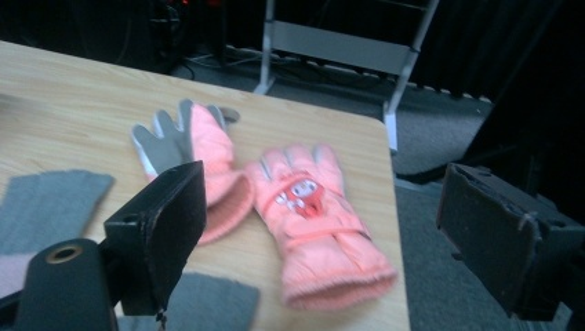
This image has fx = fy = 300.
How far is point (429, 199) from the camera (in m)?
1.220
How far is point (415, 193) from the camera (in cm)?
123.2
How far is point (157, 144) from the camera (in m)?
0.333
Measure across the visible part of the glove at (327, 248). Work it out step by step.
Actual size ≈ 17.7 cm
Endpoints: (297, 146), (345, 307)
Size in the image = √((345 − 297)² + (307 − 146)²) = 168 px
